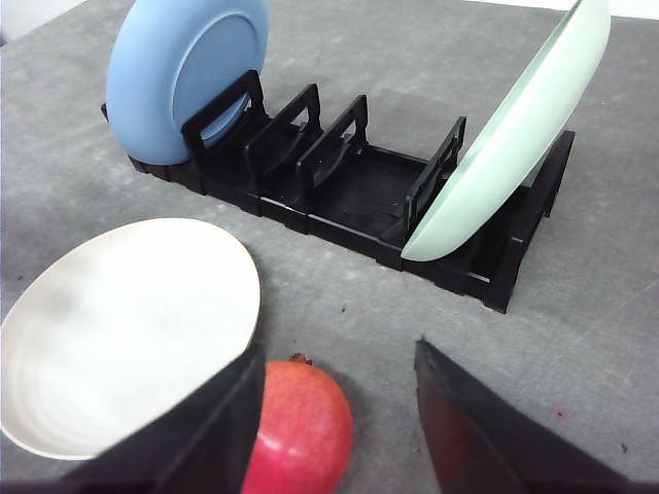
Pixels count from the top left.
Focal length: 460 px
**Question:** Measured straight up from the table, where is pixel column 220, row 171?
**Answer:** 22 mm

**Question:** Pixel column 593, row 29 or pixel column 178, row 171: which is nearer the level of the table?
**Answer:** Pixel column 178, row 171

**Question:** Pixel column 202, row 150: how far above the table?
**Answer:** 45 mm

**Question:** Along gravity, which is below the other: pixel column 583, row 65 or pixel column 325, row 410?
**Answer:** Pixel column 325, row 410

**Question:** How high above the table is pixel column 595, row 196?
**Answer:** 0 mm

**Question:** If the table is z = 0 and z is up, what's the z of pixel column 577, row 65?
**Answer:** 174 mm

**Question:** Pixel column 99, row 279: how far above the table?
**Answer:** 0 mm

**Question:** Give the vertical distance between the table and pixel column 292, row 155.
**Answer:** 22 mm

